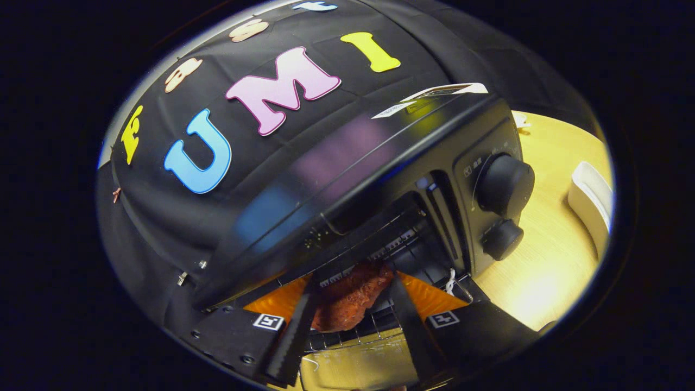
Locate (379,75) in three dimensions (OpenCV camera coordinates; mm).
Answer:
(105, -583, 526)

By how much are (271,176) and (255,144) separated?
0.493 ft

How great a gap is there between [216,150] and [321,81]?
1.583ft

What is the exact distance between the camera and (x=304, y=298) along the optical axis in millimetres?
103

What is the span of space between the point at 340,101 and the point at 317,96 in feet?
0.285

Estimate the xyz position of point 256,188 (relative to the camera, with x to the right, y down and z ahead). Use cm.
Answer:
(-36.0, -5.9, 59.0)

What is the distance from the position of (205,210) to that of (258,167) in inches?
12.82

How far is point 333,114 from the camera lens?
561 millimetres

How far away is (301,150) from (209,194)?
1.392ft

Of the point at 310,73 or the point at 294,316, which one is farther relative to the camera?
the point at 310,73

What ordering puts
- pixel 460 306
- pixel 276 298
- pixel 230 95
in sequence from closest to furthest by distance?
pixel 460 306
pixel 276 298
pixel 230 95

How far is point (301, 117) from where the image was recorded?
0.538 metres

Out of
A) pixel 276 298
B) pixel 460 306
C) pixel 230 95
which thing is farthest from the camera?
pixel 230 95

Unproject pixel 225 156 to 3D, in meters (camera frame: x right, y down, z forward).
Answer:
(-0.468, -0.196, 0.510)

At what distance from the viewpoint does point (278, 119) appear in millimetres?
521

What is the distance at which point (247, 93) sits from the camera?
0.438m

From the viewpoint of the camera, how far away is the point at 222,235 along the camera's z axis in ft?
1.975

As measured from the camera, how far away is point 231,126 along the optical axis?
47.3cm

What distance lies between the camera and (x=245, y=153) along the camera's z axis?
532mm

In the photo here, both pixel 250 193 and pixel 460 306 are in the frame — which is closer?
pixel 460 306

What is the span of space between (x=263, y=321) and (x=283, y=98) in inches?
26.95

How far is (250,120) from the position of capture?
1.607 ft

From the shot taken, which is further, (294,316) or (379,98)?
(379,98)
